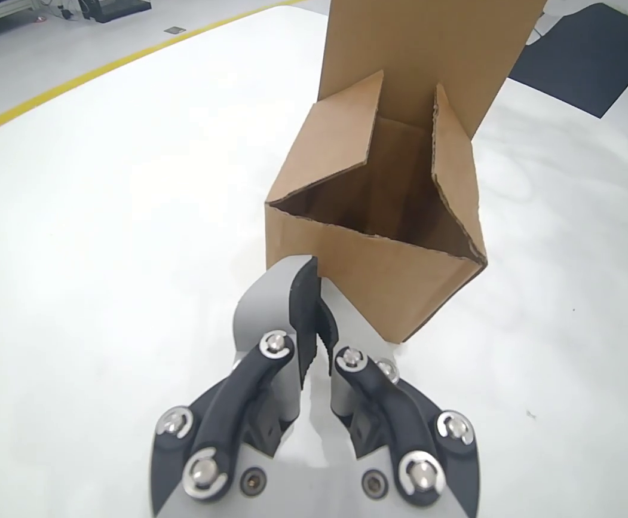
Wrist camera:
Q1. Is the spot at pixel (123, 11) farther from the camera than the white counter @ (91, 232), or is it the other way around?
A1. The spot at pixel (123, 11)

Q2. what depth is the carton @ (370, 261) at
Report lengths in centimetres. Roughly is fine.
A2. 11 cm

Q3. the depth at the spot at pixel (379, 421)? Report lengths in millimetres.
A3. 69 mm

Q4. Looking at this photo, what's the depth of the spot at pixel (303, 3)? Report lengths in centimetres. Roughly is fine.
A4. 277 cm

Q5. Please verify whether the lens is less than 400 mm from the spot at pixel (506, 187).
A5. Yes

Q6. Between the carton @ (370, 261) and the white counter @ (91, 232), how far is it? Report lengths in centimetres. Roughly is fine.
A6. 19 cm

